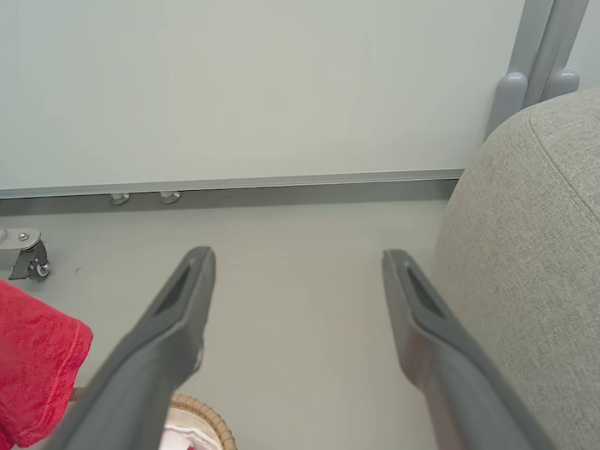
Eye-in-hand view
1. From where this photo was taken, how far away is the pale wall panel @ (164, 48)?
About 55.2cm from the camera.
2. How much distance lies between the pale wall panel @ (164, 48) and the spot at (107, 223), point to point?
It comes to 35.5cm.
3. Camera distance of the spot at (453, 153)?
The depth is 65.8cm.
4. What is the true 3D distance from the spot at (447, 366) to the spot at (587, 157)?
About 25.9cm apart.
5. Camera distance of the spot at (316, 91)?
Looks like 59.2cm.
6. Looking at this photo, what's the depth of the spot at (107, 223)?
75.3cm or so.
